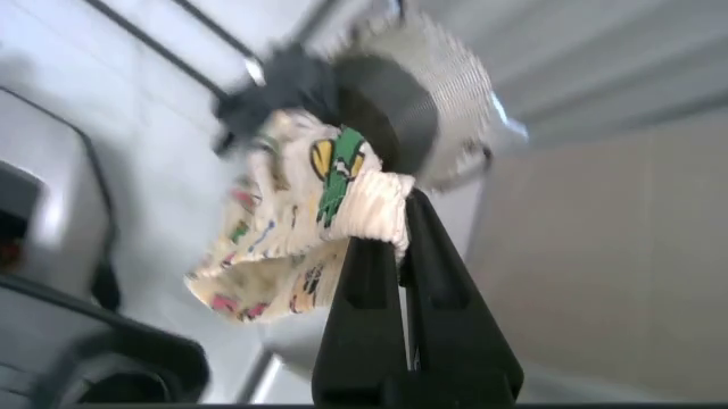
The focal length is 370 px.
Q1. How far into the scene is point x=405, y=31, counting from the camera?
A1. Approximately 74.0 cm

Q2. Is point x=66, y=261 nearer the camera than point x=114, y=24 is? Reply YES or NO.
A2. YES

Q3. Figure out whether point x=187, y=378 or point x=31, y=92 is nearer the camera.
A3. Point x=187, y=378

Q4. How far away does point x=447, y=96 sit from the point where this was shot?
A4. Approximately 88.2 cm

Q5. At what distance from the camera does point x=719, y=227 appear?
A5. Approximately 82.2 cm

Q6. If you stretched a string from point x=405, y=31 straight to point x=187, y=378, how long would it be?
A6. Approximately 70.0 cm

